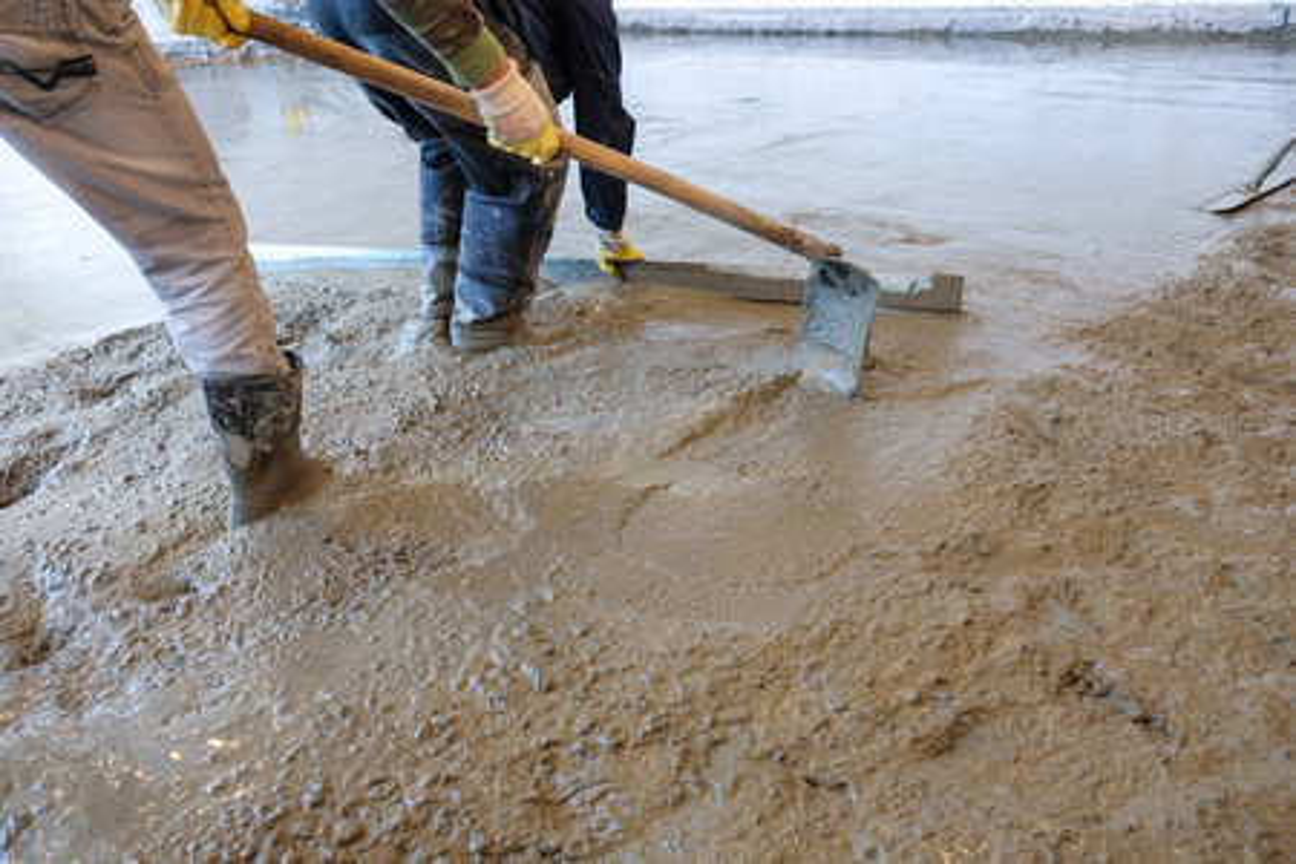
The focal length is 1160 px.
Give me the width of the yellow work glove at (x=516, y=116), please. Use m. Number only.
Answer:
0.11
Ignore everything else; how wide is the gray rubber boot at (x=260, y=442) (m)? Number only.
Answer:
0.13
Can you tell me whether the concrete come-along tool at (x=828, y=272) or the gray rubber boot at (x=260, y=442) is closer to the camera?
Answer:
gray rubber boot
Say how far the yellow work glove at (x=516, y=116) is from the gray rubber boot at (x=260, y=442). Use m. Number only.
Answer:
0.66
